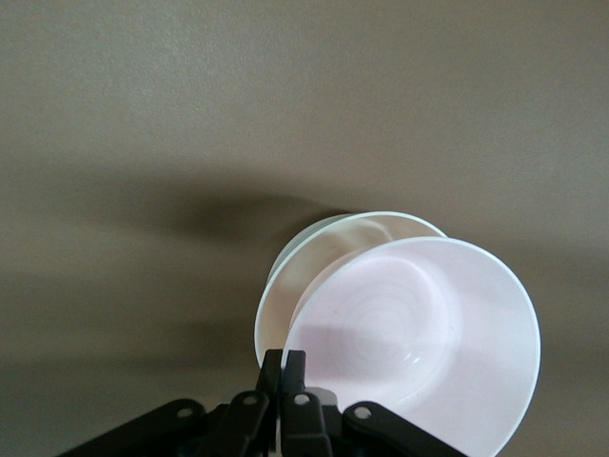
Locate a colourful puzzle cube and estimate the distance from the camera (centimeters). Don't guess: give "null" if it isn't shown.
null
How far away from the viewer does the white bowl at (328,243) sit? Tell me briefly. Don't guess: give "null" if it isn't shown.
Approximately 21.4 centimeters.
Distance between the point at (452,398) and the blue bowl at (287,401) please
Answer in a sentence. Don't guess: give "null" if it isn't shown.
null
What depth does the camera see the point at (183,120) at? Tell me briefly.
18.4 centimeters or so.
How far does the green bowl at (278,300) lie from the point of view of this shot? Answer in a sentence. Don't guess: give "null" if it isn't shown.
null
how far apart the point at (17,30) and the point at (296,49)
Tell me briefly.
Close to 12.3 centimeters.
